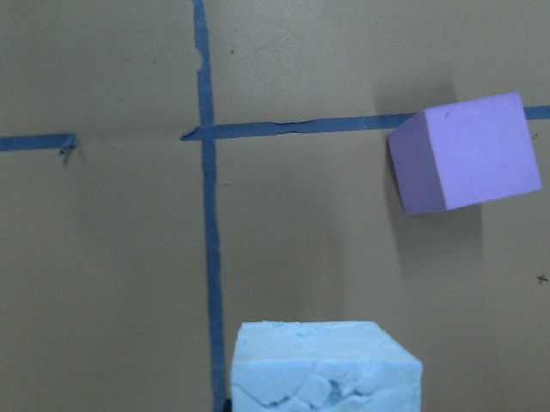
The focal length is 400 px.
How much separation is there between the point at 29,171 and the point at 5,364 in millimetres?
127

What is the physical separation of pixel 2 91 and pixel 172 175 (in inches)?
5.03

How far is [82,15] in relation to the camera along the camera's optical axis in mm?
275

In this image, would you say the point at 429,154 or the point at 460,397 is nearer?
the point at 429,154

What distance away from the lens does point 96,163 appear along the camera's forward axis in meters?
0.27

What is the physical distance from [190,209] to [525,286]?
247 millimetres

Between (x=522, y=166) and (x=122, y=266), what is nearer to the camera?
(x=522, y=166)

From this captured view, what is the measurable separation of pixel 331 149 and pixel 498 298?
0.16m

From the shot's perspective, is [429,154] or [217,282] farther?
[217,282]

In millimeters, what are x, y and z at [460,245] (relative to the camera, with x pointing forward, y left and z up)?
(286, -132, -29)

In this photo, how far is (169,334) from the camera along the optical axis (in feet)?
0.87

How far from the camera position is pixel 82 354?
0.857 ft

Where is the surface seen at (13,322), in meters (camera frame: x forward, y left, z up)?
(0.259, 0.172, -0.077)

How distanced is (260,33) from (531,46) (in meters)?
0.21

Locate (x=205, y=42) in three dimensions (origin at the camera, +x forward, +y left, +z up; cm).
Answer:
(28.1, 5.0, 11.5)

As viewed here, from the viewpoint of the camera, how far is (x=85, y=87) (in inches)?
10.73

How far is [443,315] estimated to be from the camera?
28.1 cm

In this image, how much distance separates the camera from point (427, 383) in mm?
277

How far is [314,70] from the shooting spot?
0.28 m

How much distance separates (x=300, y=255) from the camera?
0.28 metres

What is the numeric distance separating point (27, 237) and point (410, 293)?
0.26 metres
